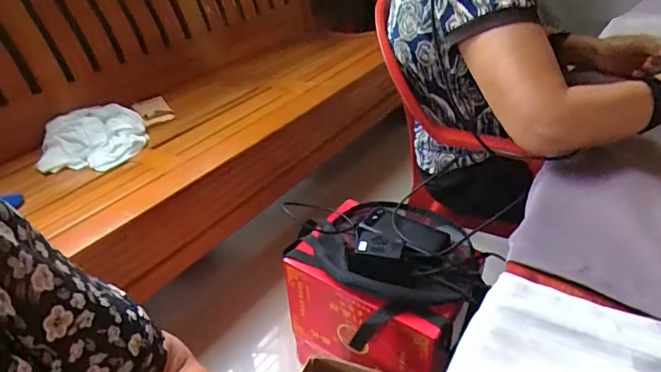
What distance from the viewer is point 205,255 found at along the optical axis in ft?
3.23

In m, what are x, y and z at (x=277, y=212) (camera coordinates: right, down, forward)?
(-0.126, 0.063, 1.098)

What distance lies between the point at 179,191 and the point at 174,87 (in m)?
0.47

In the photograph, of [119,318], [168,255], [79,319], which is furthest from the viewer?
[168,255]

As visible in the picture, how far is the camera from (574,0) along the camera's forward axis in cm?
99.5

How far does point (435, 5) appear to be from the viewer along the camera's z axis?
68.4 centimetres

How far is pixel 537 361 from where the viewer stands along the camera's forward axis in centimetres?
39.1

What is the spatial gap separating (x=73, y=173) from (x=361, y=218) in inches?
24.84

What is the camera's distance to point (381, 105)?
1435 mm

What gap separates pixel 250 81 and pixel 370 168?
420mm

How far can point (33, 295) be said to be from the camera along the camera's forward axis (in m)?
0.21

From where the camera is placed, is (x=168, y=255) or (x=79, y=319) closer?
(x=79, y=319)

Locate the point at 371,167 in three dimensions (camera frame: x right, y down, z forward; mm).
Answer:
(120, -53, 1345)

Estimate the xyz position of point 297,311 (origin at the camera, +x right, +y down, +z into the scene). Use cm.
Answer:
(-6.0, 22.9, 83.9)

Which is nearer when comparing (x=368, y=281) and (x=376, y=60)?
(x=368, y=281)

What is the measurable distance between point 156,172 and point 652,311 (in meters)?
0.81

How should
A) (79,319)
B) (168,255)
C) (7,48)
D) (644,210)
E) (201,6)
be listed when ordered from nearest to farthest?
(79,319) → (644,210) → (168,255) → (7,48) → (201,6)

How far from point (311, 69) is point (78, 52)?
1.988 ft

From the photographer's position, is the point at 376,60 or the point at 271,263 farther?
the point at 376,60

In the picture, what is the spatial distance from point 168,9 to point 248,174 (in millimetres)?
561

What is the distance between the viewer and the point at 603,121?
572 mm

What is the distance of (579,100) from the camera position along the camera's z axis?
0.57m

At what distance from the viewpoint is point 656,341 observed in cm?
39.6
